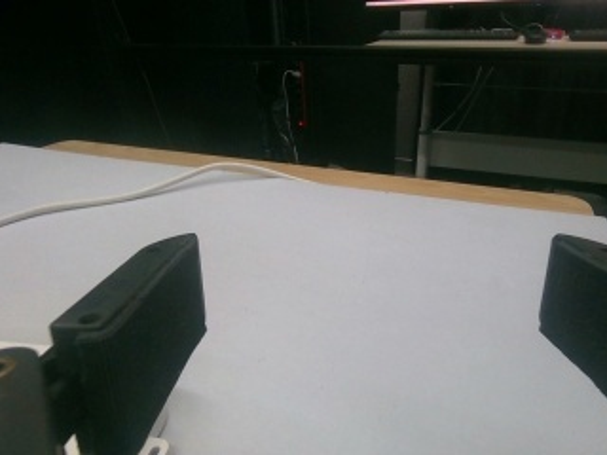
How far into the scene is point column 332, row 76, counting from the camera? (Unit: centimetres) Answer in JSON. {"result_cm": 206.8}
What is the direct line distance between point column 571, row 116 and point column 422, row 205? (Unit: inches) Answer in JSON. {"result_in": 69.9}
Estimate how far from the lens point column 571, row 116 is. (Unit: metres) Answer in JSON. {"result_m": 1.739}
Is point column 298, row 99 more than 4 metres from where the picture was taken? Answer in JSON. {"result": false}
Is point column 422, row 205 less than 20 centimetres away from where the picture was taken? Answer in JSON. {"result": false}
